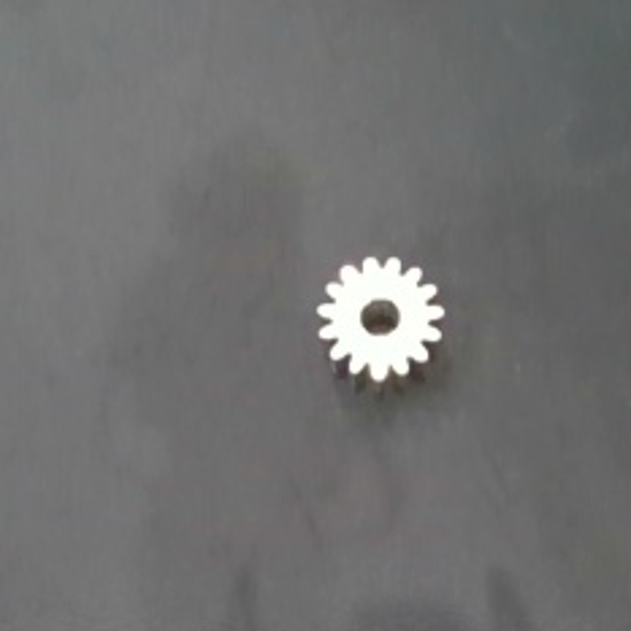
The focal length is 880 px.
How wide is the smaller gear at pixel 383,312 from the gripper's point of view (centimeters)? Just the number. 4
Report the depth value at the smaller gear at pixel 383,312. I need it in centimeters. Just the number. 37
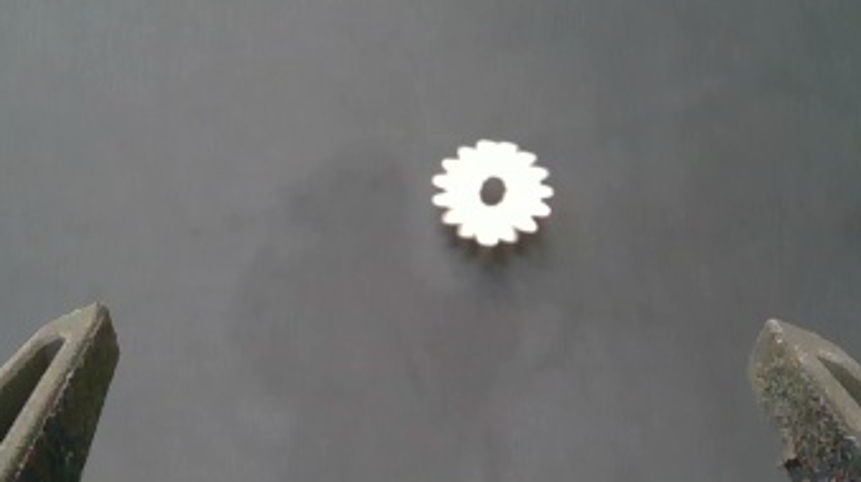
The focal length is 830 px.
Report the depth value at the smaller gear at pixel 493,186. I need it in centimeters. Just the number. 38
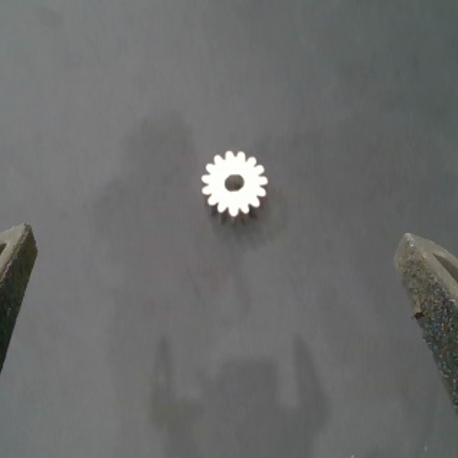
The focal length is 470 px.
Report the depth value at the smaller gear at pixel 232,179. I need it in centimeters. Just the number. 37
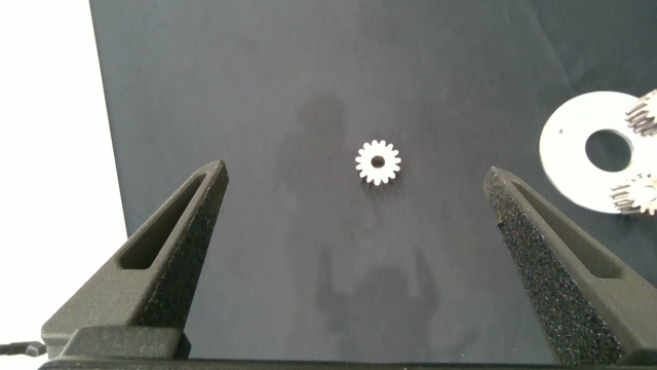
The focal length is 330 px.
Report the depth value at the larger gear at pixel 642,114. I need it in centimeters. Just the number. 36
